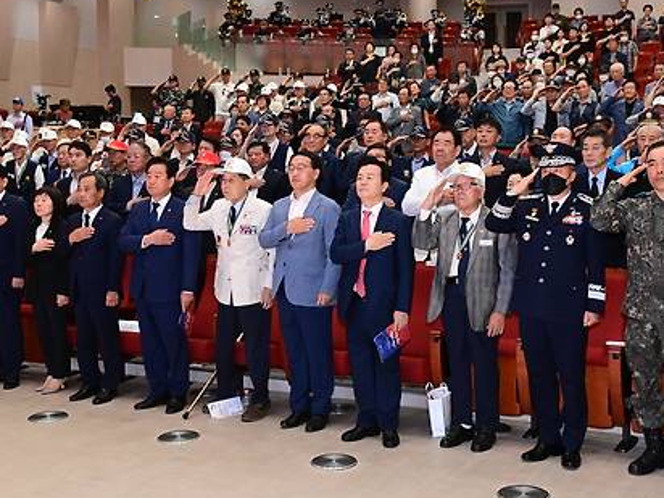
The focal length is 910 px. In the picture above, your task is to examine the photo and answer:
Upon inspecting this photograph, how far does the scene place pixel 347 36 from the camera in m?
18.9

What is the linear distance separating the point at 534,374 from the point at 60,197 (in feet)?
11.7

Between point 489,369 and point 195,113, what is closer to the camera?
point 489,369

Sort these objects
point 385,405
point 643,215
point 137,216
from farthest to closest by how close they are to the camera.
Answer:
point 137,216
point 385,405
point 643,215

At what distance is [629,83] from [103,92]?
48.6ft

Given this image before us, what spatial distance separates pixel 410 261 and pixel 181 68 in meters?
16.6

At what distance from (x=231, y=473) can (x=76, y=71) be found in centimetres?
1881

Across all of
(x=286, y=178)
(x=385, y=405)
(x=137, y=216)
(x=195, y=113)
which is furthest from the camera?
(x=195, y=113)

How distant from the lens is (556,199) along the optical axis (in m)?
4.54

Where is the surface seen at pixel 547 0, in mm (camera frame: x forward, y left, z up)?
(26279, -6313, 7280)

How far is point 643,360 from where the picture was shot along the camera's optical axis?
13.8 ft

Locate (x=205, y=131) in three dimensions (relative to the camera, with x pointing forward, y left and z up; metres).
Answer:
(14.03, 1.96, 1.82)

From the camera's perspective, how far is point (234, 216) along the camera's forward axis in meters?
5.54

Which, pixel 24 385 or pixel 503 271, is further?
pixel 24 385

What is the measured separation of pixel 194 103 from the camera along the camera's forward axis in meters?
15.6

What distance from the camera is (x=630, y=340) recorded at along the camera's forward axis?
4220 millimetres

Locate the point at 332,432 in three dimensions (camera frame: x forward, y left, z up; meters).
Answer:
(5.14, -0.01, -1.04)

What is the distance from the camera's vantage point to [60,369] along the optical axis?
627 cm

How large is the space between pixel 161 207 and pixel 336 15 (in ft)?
64.3

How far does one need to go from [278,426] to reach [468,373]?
1.17 meters

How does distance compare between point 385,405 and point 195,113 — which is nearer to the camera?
point 385,405

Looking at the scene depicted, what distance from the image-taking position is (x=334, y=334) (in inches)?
219

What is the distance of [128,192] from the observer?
7.24 m
